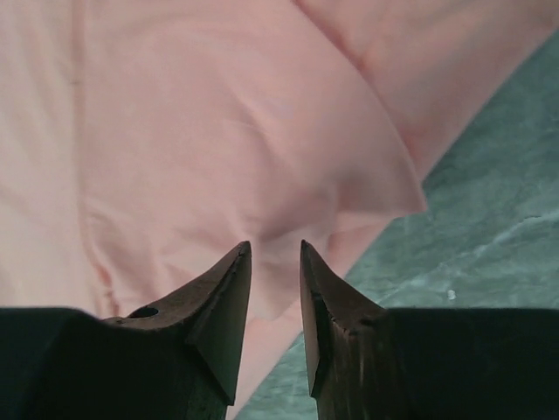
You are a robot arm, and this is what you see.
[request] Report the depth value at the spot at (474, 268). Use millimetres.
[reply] ~178 millimetres
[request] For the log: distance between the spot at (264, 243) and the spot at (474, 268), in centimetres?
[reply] ~11.2 centimetres
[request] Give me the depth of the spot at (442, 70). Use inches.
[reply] ~5.4 inches
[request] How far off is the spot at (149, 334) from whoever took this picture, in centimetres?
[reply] ~4.3 centimetres
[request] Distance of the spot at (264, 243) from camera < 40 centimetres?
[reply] yes
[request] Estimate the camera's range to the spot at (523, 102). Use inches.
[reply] ~5.4 inches
